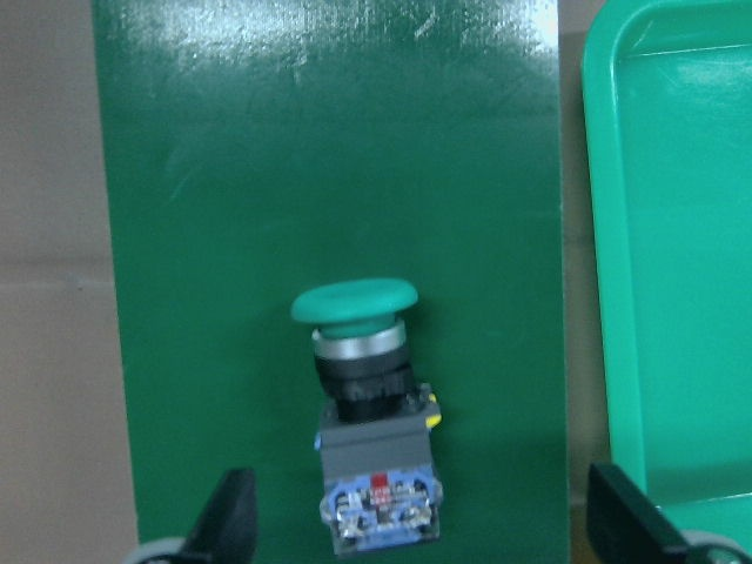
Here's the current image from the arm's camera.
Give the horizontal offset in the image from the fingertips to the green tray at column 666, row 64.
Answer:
12.0 centimetres to the right
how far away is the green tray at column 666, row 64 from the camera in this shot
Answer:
24.9 centimetres
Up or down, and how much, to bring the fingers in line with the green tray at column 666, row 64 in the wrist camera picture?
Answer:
15.0 centimetres up
